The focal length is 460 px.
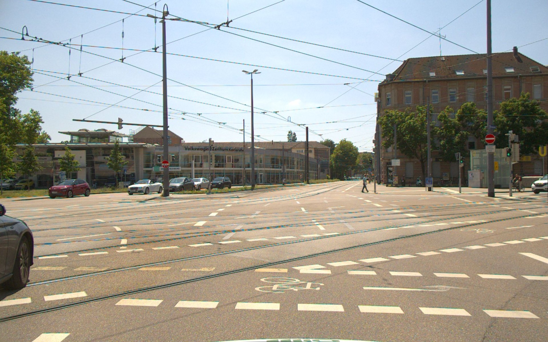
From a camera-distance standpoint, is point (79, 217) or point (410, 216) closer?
point (410, 216)

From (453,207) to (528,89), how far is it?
2288 inches

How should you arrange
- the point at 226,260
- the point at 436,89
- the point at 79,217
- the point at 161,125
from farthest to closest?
the point at 436,89
the point at 161,125
the point at 79,217
the point at 226,260

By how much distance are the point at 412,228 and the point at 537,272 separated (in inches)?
197

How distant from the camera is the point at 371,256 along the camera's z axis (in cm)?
831

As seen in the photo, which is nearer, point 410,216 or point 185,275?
point 185,275

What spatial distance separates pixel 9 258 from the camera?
5442 mm

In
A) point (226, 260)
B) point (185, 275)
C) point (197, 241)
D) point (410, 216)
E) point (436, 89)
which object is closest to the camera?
point (185, 275)

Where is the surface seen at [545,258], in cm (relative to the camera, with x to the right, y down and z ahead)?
(483, 156, 832)

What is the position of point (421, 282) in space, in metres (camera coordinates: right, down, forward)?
(1.94, 1.49, 6.27)

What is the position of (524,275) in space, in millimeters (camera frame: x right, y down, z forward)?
(3724, 1545, 6986)

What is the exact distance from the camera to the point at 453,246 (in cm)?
955

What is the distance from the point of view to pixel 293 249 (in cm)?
887

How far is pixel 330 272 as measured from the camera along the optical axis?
688 centimetres

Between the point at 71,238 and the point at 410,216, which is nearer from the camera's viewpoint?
the point at 71,238

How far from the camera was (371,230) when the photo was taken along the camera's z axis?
12.0 metres

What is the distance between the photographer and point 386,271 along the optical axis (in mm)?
6955

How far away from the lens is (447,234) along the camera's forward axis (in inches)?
436

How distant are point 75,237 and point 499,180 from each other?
1966 inches

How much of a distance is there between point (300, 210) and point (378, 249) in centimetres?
1100

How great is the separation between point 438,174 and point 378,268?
6762cm

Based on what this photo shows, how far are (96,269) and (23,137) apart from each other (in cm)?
5780

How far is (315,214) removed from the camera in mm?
17468
